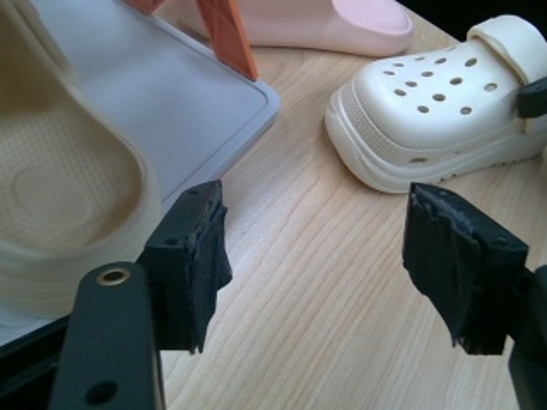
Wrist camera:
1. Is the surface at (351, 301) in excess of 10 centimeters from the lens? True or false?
true
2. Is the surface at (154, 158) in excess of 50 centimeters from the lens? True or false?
false
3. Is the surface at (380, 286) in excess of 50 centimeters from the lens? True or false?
false
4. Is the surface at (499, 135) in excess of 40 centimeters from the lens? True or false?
false
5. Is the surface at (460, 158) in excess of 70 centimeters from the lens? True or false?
false
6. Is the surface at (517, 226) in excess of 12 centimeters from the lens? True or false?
true
